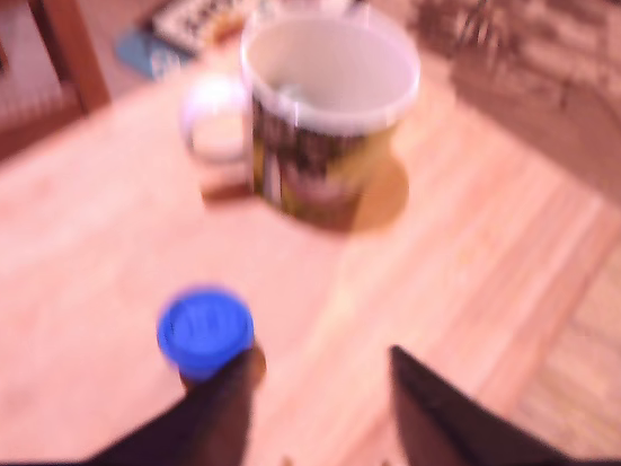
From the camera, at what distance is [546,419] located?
1.020 m

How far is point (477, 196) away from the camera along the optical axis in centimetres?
30.0

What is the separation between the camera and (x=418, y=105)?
1.094ft

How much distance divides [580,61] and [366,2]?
0.706 meters

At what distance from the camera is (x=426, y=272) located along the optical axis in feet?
0.874

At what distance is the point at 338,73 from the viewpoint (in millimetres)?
270

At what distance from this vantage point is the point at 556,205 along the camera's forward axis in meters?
0.307

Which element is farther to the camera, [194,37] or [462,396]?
[194,37]

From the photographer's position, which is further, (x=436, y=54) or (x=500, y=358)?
(x=436, y=54)

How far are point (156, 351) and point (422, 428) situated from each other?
151 millimetres

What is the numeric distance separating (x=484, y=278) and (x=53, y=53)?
0.394 meters

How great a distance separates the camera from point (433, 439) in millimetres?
92

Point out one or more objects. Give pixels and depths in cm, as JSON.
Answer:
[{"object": "coffee cup", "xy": [325, 100], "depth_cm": 28.1}, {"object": "pale wooden table", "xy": [61, 315], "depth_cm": 22.1}, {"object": "dark blue coffee capsule", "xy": [204, 331], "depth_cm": 18.8}]

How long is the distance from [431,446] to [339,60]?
215 mm

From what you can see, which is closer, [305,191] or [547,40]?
[305,191]

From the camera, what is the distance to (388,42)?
247 millimetres

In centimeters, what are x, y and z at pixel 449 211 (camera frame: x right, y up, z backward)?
(7.9, 1.2, -29.1)

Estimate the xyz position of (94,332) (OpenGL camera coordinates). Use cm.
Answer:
(-9.4, -4.3, -21.9)
